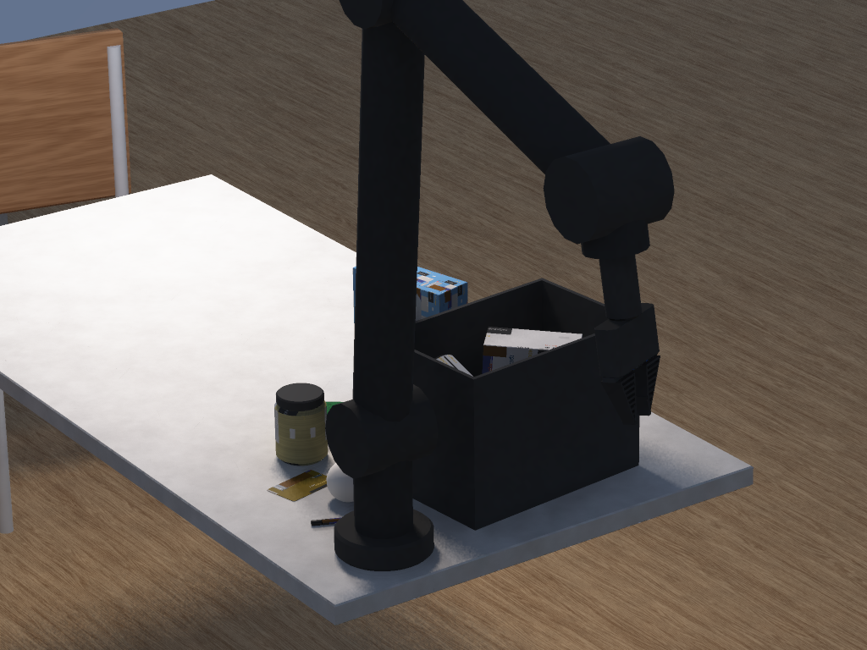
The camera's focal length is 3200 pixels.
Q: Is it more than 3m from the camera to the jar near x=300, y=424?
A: Yes.
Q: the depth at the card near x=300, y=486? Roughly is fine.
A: 4.4m.
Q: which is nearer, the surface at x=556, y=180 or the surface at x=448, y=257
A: That would be the surface at x=556, y=180.
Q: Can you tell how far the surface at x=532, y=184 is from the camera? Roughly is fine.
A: Somewhere near 7.9m.
